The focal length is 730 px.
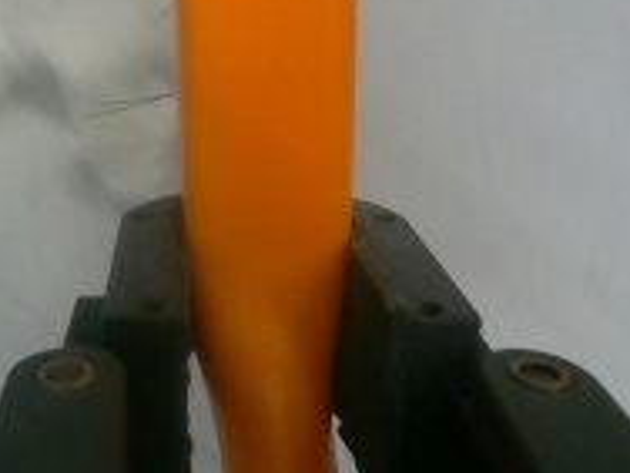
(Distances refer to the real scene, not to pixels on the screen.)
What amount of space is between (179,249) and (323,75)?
2.8 cm

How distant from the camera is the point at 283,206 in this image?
0.089m

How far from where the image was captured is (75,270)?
0.602 ft

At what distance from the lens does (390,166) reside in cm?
19.5

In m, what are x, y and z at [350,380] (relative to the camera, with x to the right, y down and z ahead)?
(0.004, 0.018, 0.091)

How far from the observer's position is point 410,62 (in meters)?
0.198

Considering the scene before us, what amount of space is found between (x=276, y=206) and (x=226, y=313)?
0.015 metres

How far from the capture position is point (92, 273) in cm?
18.4

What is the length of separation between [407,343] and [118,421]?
0.102 feet

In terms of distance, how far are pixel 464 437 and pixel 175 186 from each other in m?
0.126

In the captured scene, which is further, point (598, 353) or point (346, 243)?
point (598, 353)

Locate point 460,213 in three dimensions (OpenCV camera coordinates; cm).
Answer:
(3.6, -0.6, 19.5)

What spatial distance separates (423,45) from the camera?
0.198 metres

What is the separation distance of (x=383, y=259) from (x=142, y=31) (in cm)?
12.9

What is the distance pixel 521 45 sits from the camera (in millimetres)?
200

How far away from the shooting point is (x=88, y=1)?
0.191 meters

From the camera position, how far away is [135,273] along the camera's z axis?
0.276 feet

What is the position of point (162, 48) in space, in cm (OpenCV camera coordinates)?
(-4.1, -5.1, 19.2)

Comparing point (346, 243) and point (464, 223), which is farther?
point (464, 223)

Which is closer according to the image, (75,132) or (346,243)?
(346,243)

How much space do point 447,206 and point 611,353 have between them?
0.054 metres
